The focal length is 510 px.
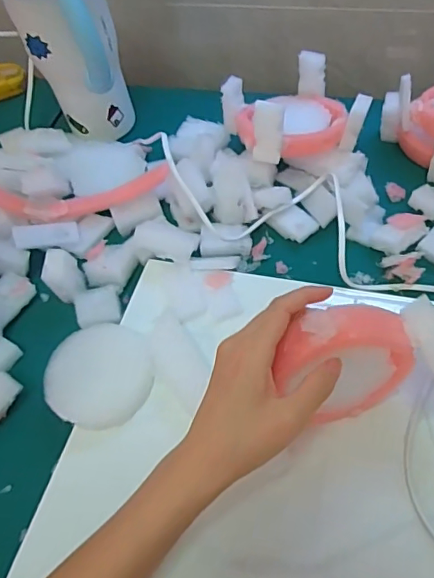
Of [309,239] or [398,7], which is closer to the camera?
[309,239]

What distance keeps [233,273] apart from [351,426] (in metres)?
0.164

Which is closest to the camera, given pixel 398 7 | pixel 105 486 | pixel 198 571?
pixel 198 571

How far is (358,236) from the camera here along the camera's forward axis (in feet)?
1.550

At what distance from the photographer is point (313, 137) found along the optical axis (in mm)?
483

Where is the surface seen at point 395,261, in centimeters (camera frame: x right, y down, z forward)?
(15.9, -2.5, 44.2)

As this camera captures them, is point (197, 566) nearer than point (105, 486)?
Yes

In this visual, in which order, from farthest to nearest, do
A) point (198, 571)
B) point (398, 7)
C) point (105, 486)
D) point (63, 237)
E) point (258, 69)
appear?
point (258, 69) > point (398, 7) > point (63, 237) > point (105, 486) > point (198, 571)

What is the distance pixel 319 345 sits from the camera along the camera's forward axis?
30.5cm

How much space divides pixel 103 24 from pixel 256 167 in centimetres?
20.9

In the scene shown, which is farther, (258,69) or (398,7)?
(258,69)

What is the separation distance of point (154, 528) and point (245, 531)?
7.7 cm

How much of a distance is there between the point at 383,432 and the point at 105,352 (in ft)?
0.712

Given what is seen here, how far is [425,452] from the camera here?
0.360m

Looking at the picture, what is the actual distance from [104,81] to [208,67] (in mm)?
363

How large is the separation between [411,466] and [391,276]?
0.164m

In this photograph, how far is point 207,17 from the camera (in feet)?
2.322

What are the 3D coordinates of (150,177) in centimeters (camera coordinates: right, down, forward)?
(-6.8, -11.6, 52.9)

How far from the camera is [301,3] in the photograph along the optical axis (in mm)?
636

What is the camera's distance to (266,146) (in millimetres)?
471

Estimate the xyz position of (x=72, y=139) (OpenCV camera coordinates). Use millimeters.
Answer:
(-162, -170, 577)

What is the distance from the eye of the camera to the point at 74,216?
0.517 meters

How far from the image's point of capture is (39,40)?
484 mm
